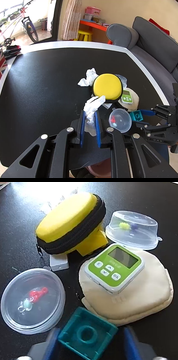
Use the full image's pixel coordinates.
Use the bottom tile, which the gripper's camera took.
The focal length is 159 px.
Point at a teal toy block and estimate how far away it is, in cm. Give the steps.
Position in the image: (88, 336)
Edge pixels: (67, 321), (107, 347)
Size in pixels = sqrt((107 - 67)^2 + (347 - 321)^2) = 48 px
Actual size: about 3.4 cm
Depth = focal length * actual size / size in pixels = 159 * 3.4 / 48 = 11.3 cm
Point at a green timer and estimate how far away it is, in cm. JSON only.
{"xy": [115, 268], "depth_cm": 13.4}
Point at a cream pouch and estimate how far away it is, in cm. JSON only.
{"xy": [129, 302], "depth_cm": 12.3}
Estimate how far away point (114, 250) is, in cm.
14.5
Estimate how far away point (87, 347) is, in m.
0.11
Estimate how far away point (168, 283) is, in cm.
12.7
